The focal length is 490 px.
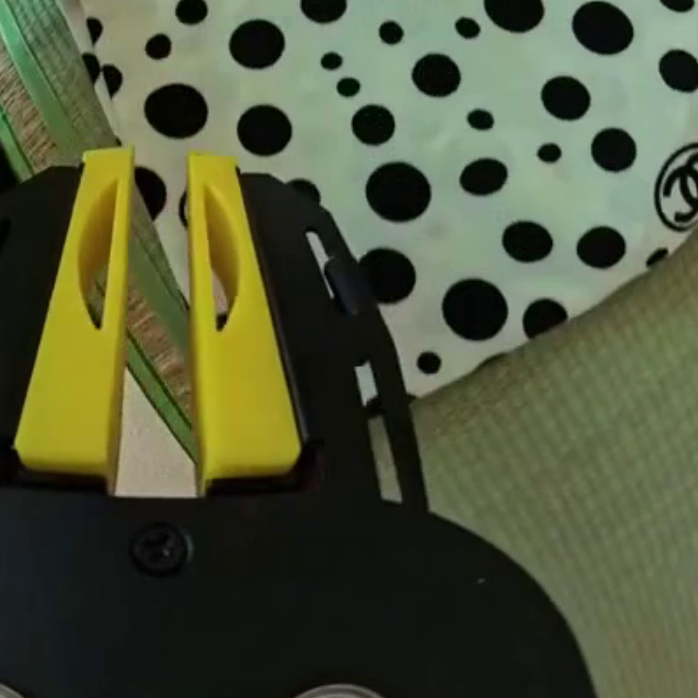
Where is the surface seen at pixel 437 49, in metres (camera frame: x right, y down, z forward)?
(0.045, -0.119, 0.186)

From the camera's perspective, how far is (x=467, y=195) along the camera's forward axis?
0.661 ft

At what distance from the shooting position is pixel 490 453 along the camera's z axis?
24.2 centimetres

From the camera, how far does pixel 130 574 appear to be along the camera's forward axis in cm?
4.9

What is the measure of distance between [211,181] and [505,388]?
0.583 ft

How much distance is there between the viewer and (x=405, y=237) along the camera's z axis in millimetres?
209

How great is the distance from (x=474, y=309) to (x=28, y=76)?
0.861ft

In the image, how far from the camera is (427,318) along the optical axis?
217 mm

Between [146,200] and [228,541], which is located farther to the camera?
[146,200]

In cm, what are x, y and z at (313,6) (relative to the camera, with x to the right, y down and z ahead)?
(-0.7, -14.6, 18.2)

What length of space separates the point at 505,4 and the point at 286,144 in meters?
0.115

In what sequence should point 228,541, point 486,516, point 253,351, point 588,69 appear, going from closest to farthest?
1. point 228,541
2. point 253,351
3. point 588,69
4. point 486,516

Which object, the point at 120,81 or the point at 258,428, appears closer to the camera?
the point at 258,428

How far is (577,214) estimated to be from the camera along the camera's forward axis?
0.193 m

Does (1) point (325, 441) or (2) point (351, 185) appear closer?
(1) point (325, 441)

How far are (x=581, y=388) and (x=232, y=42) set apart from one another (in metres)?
0.228

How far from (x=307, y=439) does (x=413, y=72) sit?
0.572 feet

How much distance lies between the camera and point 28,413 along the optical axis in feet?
0.196

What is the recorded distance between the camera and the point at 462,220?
0.672 feet

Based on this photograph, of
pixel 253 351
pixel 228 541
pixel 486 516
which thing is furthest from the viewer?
pixel 486 516

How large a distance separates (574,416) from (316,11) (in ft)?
0.721

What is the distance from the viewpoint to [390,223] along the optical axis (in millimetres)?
208

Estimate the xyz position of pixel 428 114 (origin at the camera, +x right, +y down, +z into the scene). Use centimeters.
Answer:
(3.8, -9.3, 19.4)
